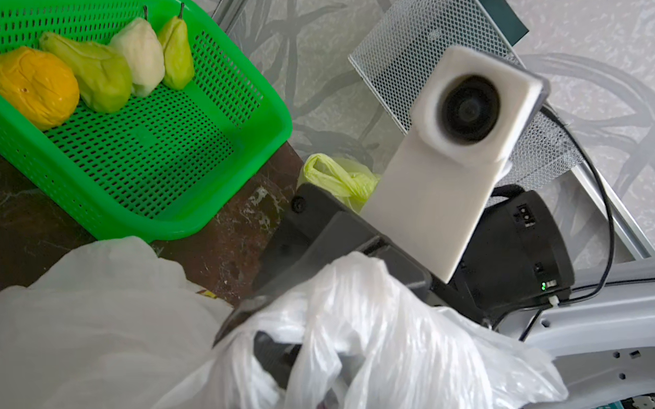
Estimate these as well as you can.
From where the camera sits, does point (63,36) lie nearer than point (584,105)? (Y/N)
Y.
How far into the scene is point (189,90), counting from the camera?
57.6 centimetres.
What's the distance to point (645,67) from the camera position?
57.2 centimetres.
